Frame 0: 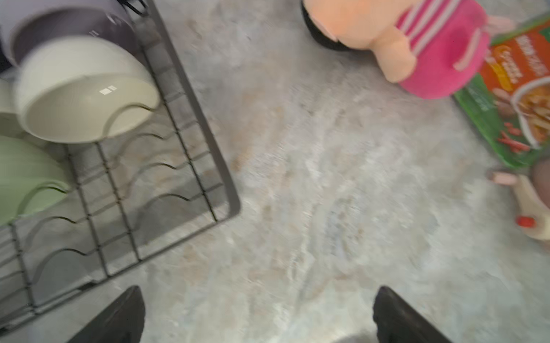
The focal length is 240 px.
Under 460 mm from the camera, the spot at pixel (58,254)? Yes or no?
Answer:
yes
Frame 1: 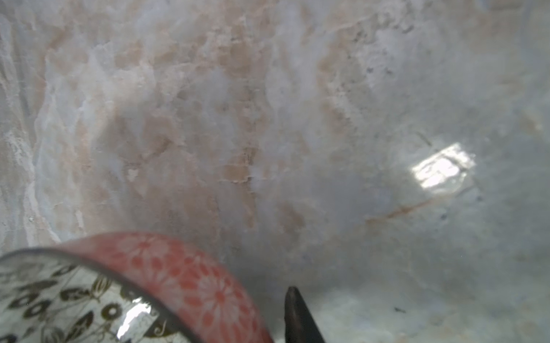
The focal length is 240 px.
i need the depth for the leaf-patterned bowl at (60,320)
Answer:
around 97 mm
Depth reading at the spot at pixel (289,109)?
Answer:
around 94 mm
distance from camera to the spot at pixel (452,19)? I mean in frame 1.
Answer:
around 74 mm
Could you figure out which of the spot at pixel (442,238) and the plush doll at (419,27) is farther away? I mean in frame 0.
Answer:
the spot at pixel (442,238)
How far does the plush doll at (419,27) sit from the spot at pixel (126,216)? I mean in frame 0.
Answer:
around 360 mm
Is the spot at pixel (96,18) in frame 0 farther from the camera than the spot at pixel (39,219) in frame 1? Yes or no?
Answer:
yes
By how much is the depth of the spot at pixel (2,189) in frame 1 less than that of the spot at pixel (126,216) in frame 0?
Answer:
129 mm
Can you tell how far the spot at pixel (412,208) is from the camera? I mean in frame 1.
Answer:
around 92 mm
